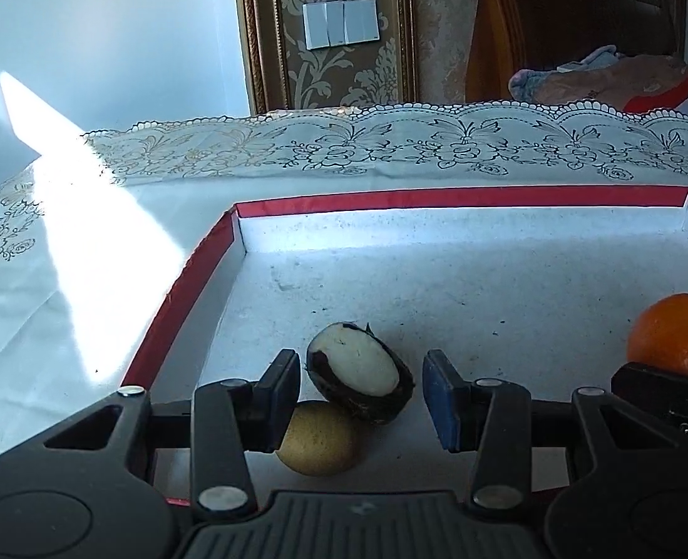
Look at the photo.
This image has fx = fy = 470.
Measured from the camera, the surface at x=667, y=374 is 0.11 m away.
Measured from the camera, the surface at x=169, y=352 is 0.20 m away.
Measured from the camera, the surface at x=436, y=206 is 0.27 m away.
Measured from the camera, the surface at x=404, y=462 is 0.16 m away.
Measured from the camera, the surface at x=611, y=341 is 0.20 m away.
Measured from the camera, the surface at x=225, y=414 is 0.09 m away.
